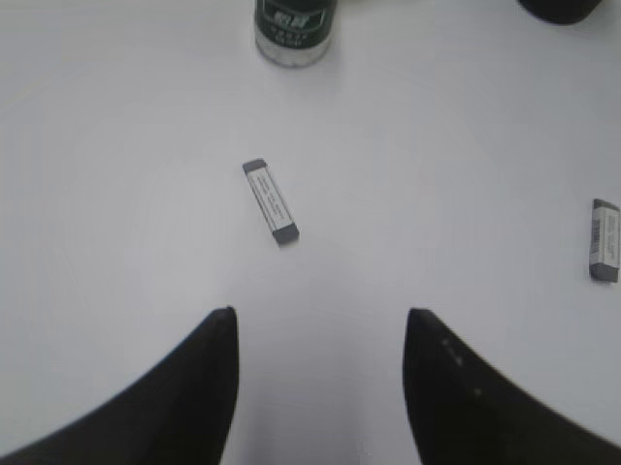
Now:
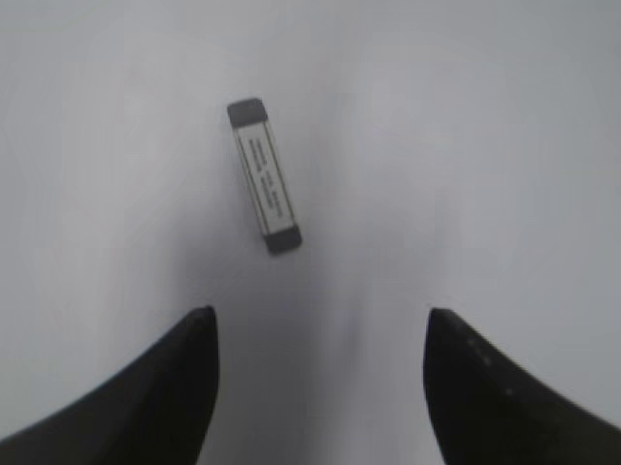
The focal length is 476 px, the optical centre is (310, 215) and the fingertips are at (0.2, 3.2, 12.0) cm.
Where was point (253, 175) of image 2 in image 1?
[262, 197]
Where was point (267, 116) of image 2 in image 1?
[267, 164]
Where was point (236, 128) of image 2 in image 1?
[248, 172]
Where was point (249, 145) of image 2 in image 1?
[257, 180]
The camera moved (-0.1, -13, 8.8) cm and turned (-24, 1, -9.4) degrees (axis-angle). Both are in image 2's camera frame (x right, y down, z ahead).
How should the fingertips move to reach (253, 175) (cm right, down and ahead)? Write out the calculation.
Same point in image 1: (262, 197)
Lens distortion: small
With the camera's turn undone = (262, 197) rotated by (24, -1, 9.4) degrees = (269, -28)
Disparity in y = -28 - 175 = -203 px
Pixels from centre = -28 - 215 = -243 px
Depth = (focal length * move down - pixels from centre * move ahead) / disparity = (476 * (-13) - (-243) * 8.8) / (-203) = (-6188 - (-2138.4)) / (-203) = -4049.6 / (-203) = 19.9 cm
Right of the camera = (x - centre x) * depth / focal length = (253 - 310) * 19.9 / 476 = -2.4 cm
Down from the camera = (y - centre y) * depth / focal length = (175 - 215) * 19.9 / 476 = -1.7 cm
Offset = (right, down, depth) - fingertips = (-2.4, -1.7, 19.9) - (0.2, 3.2, 12.0) = (-2.6, -4.9, 7.9) cm
If I closed now, would that point be between the fingertips? no
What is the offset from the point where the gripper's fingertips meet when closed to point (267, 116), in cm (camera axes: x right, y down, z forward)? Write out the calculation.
Same point in image 1: (267, 164)
Lens distortion: small
With the camera's turn undone = (267, 164) rotated by (24, -1, 9.4) degrees = (280, -69)
Disparity in y = -69 - 116 = -185 px
Pixels from centre = -69 - 215 = -284 px
Depth = (focal length * move down - pixels from centre * move ahead) / disparity = (476 * (-13) - (-284) * 8.8) / (-185) = (-6188 - (-2499.2)) / (-185) = -3688.8 / (-185) = 19.9 cm
Right of the camera = (x - centre x) * depth / focal length = (267 - 310) * 19.9 / 476 = -1.8 cm
Down from the camera = (y - centre y) * depth / focal length = (116 - 215) * 19.9 / 476 = -4.1 cm
Offset = (right, down, depth) - fingertips = (-1.8, -4.1, 19.9) - (0.2, 3.2, 12.0) = (-2.0, -7.3, 7.9) cm
If I closed now, would that point be between the fingertips? no
